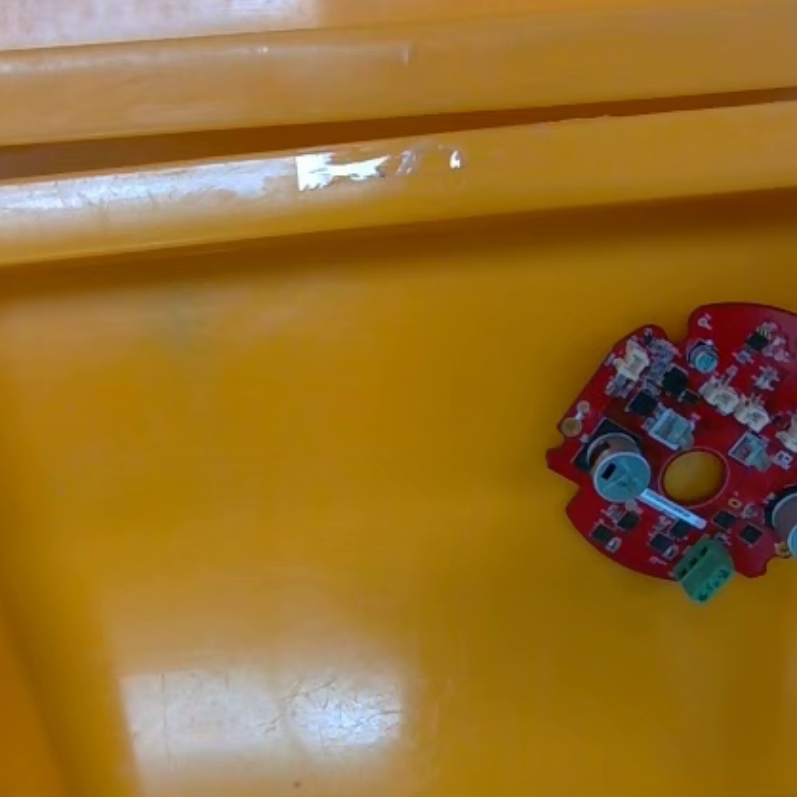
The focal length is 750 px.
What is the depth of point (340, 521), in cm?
23.7
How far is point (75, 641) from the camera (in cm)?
25.0
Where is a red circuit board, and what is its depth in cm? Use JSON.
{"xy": [780, 367], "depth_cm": 21.0}
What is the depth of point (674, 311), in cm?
21.6
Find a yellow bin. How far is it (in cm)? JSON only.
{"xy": [267, 494], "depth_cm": 23.3}
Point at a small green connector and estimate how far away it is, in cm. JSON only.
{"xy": [704, 571], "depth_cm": 24.0}
